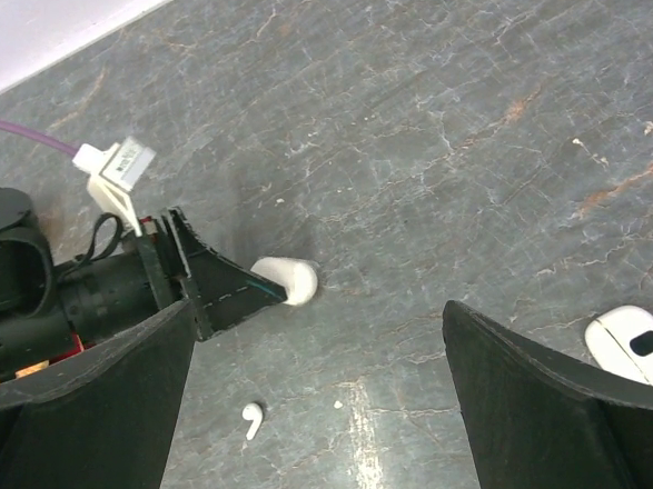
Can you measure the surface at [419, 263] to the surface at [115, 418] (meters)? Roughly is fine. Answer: 0.30 meters
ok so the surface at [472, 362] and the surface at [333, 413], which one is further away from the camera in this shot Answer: the surface at [333, 413]
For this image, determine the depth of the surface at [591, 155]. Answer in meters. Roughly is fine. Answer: 0.34 meters
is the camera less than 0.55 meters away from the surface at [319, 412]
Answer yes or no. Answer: yes
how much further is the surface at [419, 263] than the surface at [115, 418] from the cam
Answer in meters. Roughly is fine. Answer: 0.28 meters
